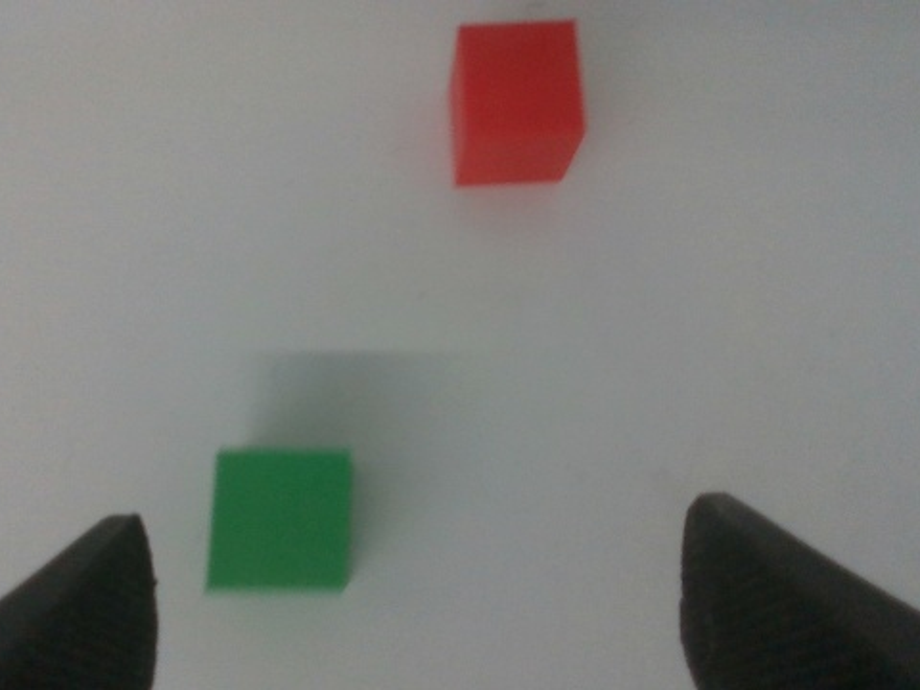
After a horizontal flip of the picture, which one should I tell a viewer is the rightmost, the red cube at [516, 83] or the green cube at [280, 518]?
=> The green cube.
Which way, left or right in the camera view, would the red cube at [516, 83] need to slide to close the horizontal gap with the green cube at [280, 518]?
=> Left.
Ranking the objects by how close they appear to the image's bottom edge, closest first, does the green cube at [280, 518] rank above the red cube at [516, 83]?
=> Yes.
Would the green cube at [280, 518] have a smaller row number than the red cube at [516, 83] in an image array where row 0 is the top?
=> No.
